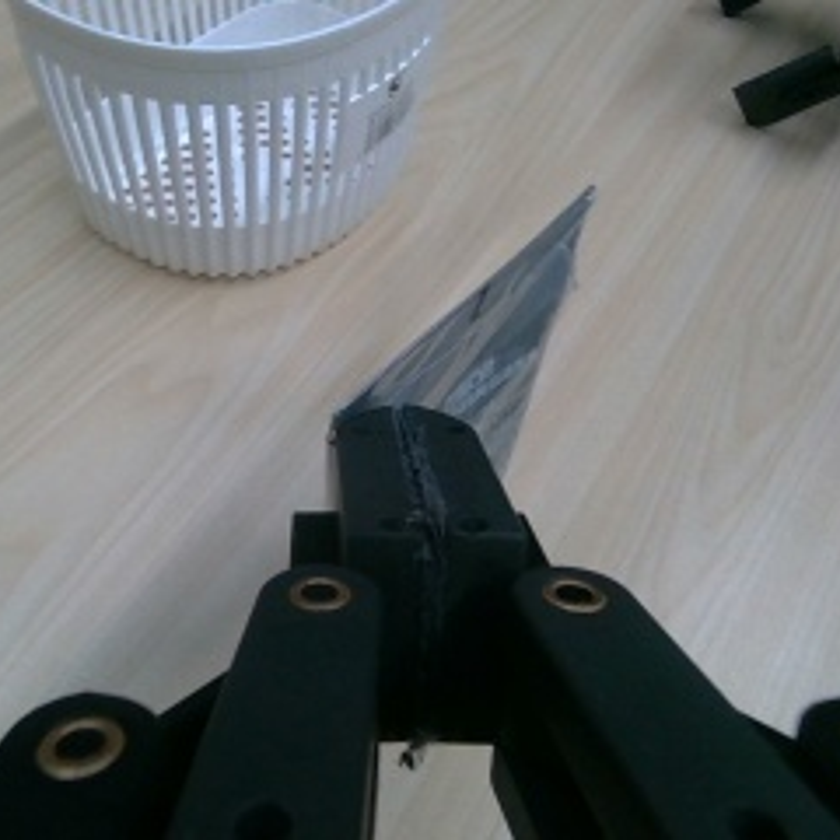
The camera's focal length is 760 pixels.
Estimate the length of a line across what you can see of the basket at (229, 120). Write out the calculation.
Real size ≈ 12.2 cm
Edge pixels: (61, 138), (407, 138)
Apparent size = 407 − 61 = 346 px
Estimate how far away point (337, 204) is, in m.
0.278
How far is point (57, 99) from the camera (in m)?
0.236
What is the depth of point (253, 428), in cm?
26.0
